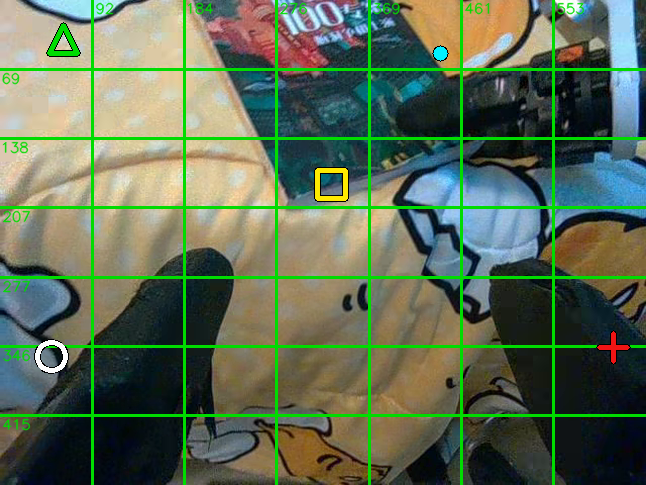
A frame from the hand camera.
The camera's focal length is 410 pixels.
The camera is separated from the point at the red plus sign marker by six centimetres.
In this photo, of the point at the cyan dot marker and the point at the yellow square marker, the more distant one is the point at the cyan dot marker.
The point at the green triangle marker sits twenty-six centimetres from the camera.
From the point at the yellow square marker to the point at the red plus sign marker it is eighteen centimetres.
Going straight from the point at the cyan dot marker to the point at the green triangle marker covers twenty-six centimetres.
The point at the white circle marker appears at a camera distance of twenty-five centimetres.
